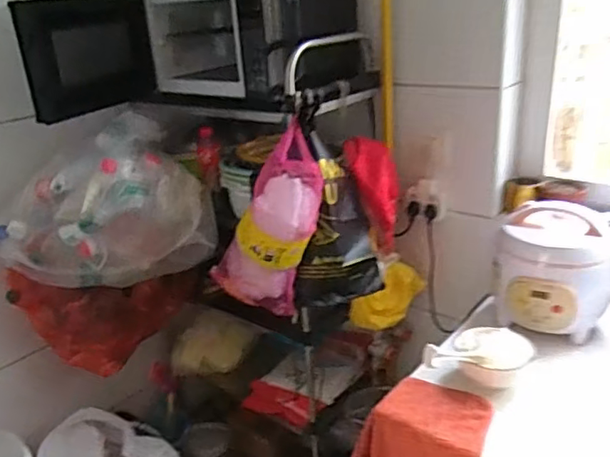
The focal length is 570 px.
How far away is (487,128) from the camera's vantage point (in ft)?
4.315

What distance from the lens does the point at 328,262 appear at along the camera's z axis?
119.8 cm

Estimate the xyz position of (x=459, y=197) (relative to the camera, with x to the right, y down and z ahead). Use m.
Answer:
(0.372, -0.076, 1.387)

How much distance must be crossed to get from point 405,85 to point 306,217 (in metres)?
0.468

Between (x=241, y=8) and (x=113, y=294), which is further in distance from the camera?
(x=113, y=294)

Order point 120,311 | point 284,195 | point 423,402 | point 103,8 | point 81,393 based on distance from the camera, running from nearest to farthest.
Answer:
point 423,402 → point 284,195 → point 103,8 → point 120,311 → point 81,393

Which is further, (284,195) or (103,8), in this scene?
(103,8)

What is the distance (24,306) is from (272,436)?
2.710 feet

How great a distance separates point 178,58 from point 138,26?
143 millimetres

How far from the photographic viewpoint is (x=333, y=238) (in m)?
1.177

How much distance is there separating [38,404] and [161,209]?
680mm

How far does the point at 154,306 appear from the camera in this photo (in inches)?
57.84

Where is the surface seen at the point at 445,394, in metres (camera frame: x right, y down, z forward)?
(0.231, 0.275, 0.955)

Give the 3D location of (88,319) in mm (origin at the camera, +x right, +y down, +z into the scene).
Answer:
(-513, 214, 1327)

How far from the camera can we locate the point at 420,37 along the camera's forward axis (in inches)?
51.29

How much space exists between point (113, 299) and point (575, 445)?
0.991 m

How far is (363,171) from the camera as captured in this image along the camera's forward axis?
4.135ft

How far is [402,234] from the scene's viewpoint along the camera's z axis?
4.711 ft

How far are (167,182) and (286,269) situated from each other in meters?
0.324

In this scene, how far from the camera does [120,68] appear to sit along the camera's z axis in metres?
1.327

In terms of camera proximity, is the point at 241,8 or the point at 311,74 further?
the point at 311,74

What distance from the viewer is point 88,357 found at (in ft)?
4.388

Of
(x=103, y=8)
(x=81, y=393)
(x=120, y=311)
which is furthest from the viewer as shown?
(x=81, y=393)
